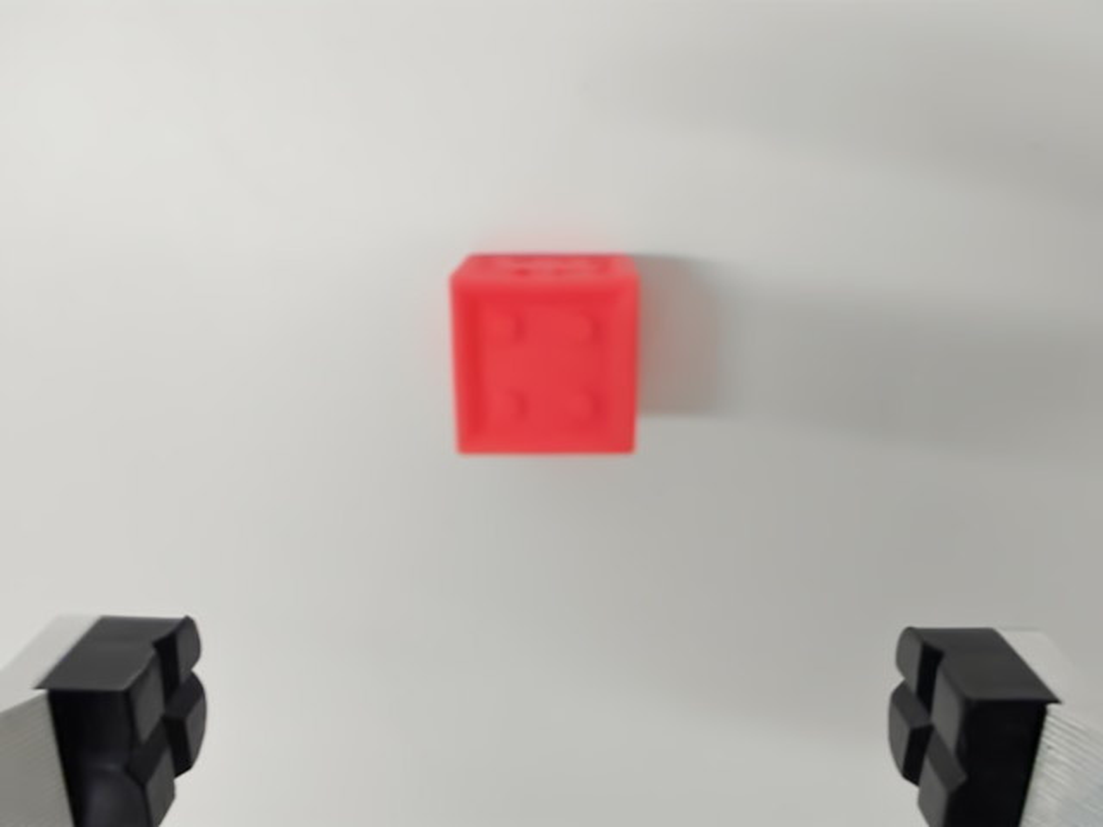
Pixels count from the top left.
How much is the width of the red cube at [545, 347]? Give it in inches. roughly 2.1 inches
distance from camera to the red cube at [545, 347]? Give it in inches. roughly 10.0 inches
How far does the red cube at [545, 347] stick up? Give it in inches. roughly 1.9 inches
